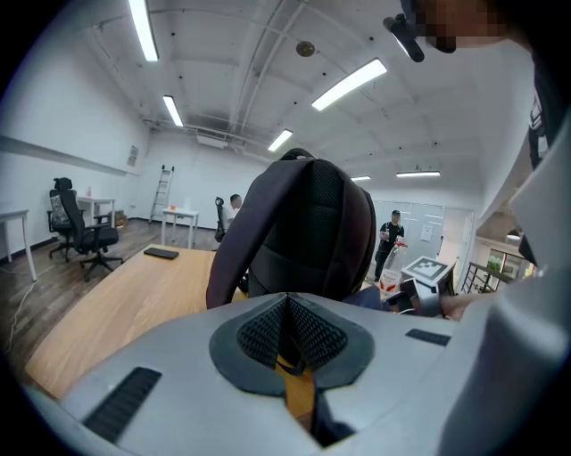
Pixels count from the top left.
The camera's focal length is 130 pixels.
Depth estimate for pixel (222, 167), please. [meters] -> 4.062 m from the camera.
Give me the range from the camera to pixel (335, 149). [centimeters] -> Roughly 424.0 cm from the viewpoint.
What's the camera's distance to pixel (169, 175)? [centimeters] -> Looks like 334.4 cm.
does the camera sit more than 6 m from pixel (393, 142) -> no
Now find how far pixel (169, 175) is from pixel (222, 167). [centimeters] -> Estimated: 175.2 cm.
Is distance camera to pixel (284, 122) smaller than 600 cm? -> yes
